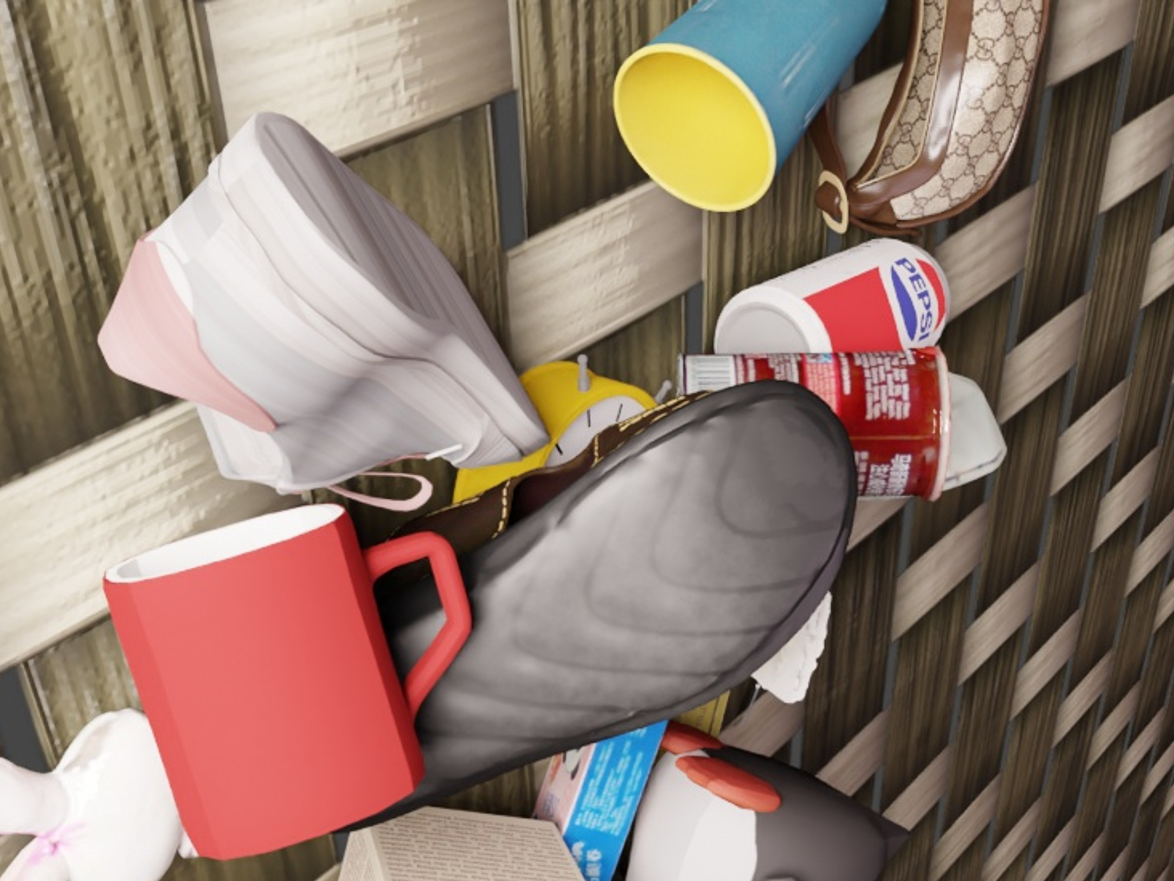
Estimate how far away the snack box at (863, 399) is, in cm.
68.4
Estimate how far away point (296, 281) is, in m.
0.456
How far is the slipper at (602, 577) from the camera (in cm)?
57.7
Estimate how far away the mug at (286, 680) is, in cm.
50.8
